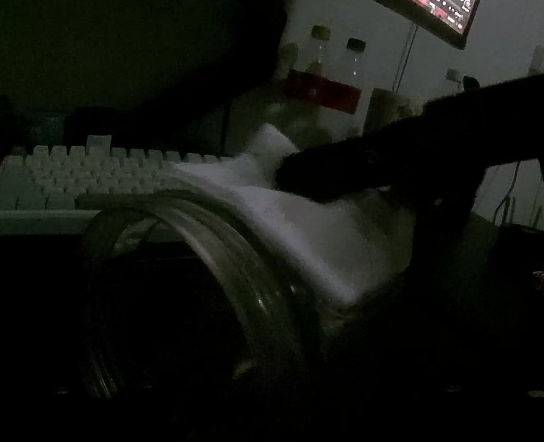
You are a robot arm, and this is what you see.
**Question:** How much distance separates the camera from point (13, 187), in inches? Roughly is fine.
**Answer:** 10 inches

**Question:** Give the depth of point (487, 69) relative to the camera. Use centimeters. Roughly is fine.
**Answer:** 81 centimeters

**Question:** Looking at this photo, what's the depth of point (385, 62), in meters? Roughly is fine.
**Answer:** 0.68 meters

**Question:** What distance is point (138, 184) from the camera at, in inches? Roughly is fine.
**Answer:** 12 inches

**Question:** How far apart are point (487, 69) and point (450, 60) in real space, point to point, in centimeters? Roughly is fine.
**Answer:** 16 centimeters

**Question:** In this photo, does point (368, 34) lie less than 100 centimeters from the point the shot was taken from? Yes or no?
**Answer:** yes

